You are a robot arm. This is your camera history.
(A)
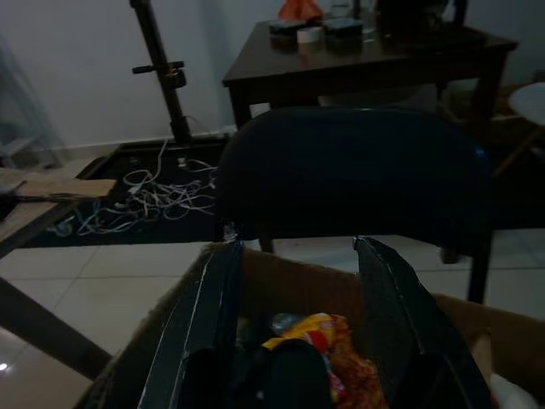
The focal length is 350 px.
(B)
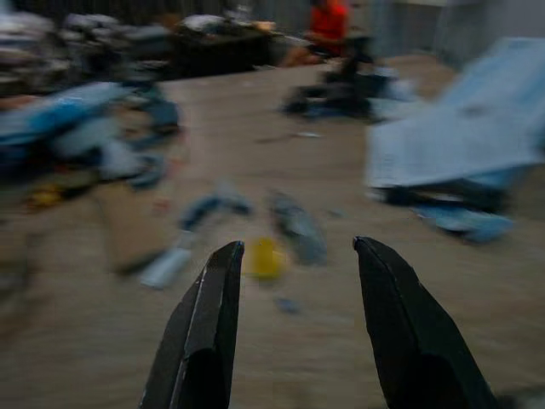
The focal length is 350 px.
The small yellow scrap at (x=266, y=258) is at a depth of 0.258 m.
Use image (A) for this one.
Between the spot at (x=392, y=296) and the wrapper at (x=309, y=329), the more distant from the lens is the wrapper at (x=309, y=329).
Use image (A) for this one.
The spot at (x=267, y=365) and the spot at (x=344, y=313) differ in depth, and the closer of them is the spot at (x=267, y=365).
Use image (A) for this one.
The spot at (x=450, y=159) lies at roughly 0.447 m from the camera.
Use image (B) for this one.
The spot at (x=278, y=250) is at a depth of 0.265 m.
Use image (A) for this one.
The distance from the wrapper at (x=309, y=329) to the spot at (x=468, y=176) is 0.276 m.
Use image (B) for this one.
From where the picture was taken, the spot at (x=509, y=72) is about 0.367 m away.
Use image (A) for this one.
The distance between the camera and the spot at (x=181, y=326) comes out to 0.071 m.
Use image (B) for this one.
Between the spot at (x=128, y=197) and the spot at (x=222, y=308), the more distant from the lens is the spot at (x=128, y=197).
